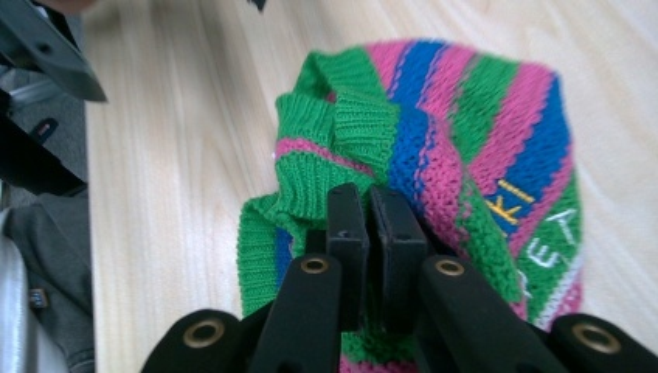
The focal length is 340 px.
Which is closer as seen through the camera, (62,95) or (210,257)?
(210,257)

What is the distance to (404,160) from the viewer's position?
0.091 metres

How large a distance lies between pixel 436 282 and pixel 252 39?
18.9cm

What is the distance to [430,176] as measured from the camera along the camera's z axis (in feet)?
0.287

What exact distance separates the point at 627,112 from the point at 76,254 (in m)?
0.364

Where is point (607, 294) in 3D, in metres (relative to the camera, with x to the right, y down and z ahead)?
(0.106, 0.041, 0.127)

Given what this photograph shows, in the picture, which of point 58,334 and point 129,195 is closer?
point 129,195

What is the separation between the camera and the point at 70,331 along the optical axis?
0.243m

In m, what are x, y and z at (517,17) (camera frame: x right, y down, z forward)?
(0.102, -0.091, 0.180)

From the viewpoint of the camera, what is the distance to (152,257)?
161 millimetres

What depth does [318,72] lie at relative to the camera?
0.505 ft

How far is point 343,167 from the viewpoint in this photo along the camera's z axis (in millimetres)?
103

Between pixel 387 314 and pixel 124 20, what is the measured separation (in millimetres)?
259

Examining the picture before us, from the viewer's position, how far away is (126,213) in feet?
0.565

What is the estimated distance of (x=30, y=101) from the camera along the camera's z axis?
111.5 centimetres

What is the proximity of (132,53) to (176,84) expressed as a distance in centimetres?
4.6

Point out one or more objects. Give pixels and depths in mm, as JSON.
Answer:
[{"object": "hat", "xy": [474, 156], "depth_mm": 133}]

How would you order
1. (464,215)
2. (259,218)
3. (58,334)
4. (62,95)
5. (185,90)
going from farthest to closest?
(62,95), (58,334), (185,90), (259,218), (464,215)
